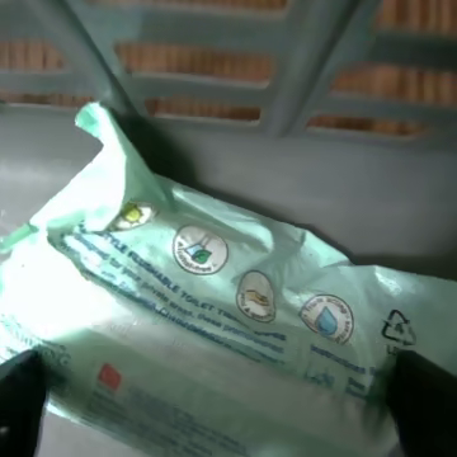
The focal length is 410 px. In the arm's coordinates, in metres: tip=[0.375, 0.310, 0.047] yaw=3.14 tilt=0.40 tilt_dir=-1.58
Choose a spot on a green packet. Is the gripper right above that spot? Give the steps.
Green packet: pixel (215, 331)
Spot straight below the gripper: (212, 375)
Error right in the picture ≈ 0.001 m
Error up in the picture ≈ 0.012 m
Picture right, in the arm's axes = (cos(yaw), sin(yaw)) = (cos(3.14), sin(3.14)) = (-1.000, 0.002)
Picture up, in the arm's axes = (-sin(yaw), cos(yaw)) = (-0.002, -1.000)
Move = error right · picture right + error up · picture up = 0.001 · (-1.000, 0.002) + 0.012 · (-0.002, -1.000) = (-0.001, -0.012) m
Target = tip + move = (0.375, 0.310) + (-0.001, -0.012) = (0.374, 0.298) m
Distance to move = √((-0.001)² + (-0.012)²) = 0.012 m
Lined up (within 0.02 m)? 0.012 < 0.02, so yes
